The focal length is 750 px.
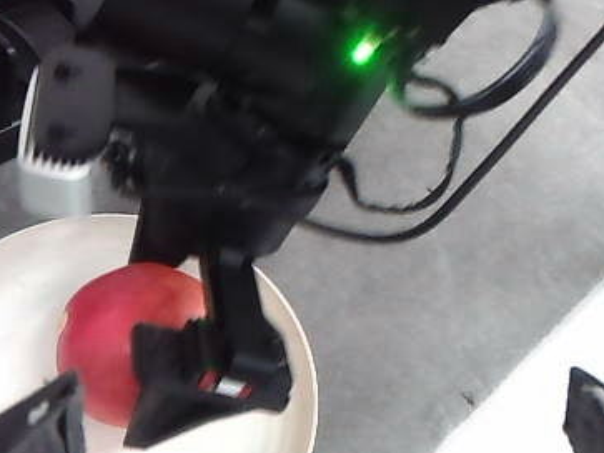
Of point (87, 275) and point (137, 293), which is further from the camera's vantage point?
point (87, 275)

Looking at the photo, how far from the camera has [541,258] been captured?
53.9 cm

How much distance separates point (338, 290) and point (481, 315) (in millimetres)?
99

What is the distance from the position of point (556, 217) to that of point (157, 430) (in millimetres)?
376

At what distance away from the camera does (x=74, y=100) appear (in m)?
0.234

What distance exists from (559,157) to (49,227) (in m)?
0.401

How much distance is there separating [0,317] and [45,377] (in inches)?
1.59

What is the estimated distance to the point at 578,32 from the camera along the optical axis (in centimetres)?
72.9

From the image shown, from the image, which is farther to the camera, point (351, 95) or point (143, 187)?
point (143, 187)

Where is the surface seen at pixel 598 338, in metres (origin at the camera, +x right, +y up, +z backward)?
(0.201, -0.076, -0.509)

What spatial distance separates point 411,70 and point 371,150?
1.019 feet

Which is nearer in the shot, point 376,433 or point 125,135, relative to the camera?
point 125,135

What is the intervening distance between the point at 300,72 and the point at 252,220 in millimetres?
71

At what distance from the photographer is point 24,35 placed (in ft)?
1.639

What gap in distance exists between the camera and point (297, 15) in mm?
224

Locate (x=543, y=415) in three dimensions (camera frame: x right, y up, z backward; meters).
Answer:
(0.148, -0.116, -0.463)

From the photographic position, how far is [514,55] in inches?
26.70

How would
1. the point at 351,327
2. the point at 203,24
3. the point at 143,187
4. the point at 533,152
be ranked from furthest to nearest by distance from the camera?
the point at 533,152, the point at 351,327, the point at 143,187, the point at 203,24

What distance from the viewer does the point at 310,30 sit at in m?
0.227

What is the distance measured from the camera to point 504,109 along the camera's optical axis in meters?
0.628

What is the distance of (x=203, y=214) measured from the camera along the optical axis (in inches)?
11.23

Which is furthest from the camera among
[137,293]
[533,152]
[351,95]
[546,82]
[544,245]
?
[546,82]

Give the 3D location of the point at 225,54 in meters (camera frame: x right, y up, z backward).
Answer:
(-0.023, 0.052, -0.227)
